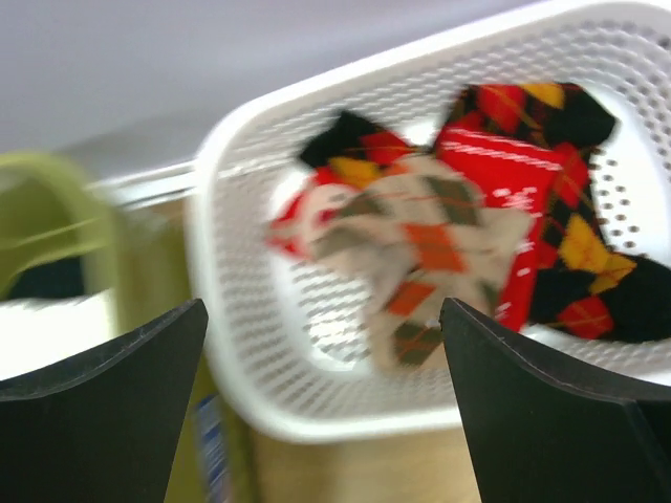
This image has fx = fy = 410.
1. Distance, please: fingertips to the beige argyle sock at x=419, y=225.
About 16.8 centimetres
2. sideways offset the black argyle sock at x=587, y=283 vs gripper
18.7 centimetres to the right
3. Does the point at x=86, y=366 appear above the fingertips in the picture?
No
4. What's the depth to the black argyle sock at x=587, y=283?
About 29.4 centimetres
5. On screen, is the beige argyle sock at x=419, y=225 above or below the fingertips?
Above
